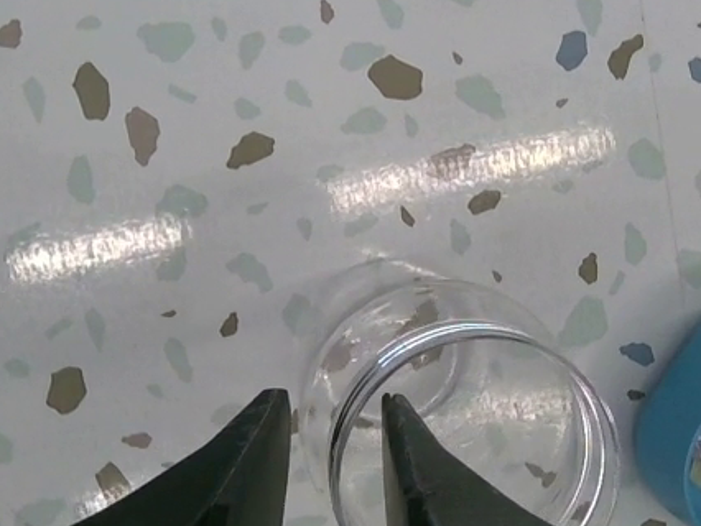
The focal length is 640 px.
Q: Guess how far the surface at (x=417, y=329) is from the lens. Answer in a sentence.
A: By my estimate, the surface at (x=417, y=329) is 23.4 cm from the camera.
Q: Estimate the distance that separates the surface at (x=349, y=337) and the surface at (x=38, y=257). Answer in a sentence.
A: The surface at (x=349, y=337) and the surface at (x=38, y=257) are 12.1 cm apart.
Q: Can you tell how far the surface at (x=301, y=23) is from the camera? Answer in a sentence.
A: The distance between the camera and the surface at (x=301, y=23) comes out to 24.5 cm.
Q: How far is the surface at (x=349, y=337) from me, looking through this camera? Tell me briefly.
A: The surface at (x=349, y=337) sits 25.2 cm from the camera.
